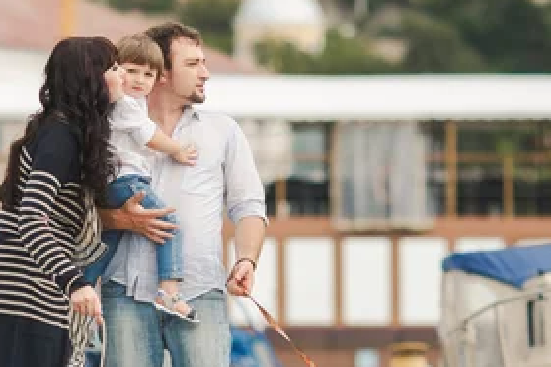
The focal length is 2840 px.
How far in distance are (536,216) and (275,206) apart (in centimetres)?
512

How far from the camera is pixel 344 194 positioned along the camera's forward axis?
5598 cm

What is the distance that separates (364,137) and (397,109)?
0.85m

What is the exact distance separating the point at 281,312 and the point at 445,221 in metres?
3.72

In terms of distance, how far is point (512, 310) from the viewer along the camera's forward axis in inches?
750

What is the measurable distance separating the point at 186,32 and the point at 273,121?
4390 centimetres

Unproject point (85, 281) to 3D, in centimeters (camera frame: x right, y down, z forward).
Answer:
(-63, 32, 943)

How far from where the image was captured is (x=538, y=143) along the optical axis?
5731cm

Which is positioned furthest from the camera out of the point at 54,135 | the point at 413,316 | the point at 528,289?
the point at 413,316

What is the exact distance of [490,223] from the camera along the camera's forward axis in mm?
55934

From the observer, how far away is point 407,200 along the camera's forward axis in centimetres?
5633

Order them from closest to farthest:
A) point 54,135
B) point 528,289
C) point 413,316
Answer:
point 54,135, point 528,289, point 413,316

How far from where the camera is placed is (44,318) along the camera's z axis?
9559mm

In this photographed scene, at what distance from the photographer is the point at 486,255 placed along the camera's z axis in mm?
19940

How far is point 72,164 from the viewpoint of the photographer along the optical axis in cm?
944

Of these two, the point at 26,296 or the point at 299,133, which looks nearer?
the point at 26,296

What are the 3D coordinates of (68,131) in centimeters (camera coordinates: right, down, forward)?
(-69, -17, 943)

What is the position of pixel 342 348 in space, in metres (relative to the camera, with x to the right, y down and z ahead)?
(1.34, 3.30, 56.95)

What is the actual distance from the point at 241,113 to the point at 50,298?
44.3 metres

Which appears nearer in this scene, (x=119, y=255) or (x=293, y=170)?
(x=119, y=255)

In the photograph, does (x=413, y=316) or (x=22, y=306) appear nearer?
(x=22, y=306)

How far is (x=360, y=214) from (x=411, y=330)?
256cm

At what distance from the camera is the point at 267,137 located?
5946cm
